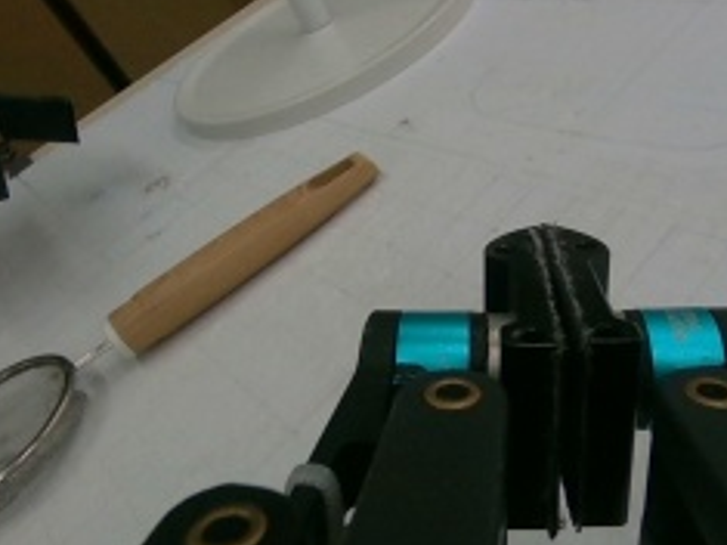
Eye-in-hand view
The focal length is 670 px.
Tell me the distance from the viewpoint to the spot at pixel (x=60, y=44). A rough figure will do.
Roughly 172 centimeters.
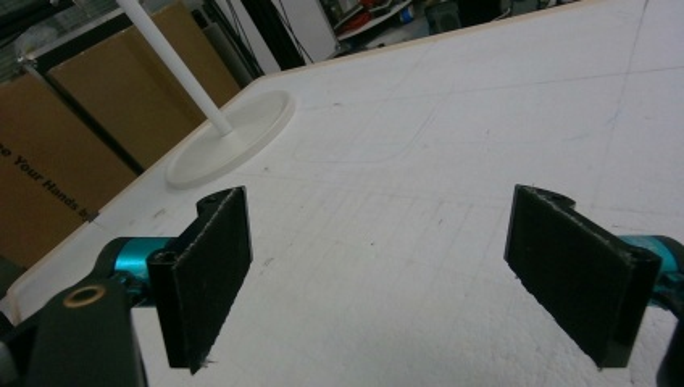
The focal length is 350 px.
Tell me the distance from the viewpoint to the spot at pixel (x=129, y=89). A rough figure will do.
Roughly 165 centimeters.
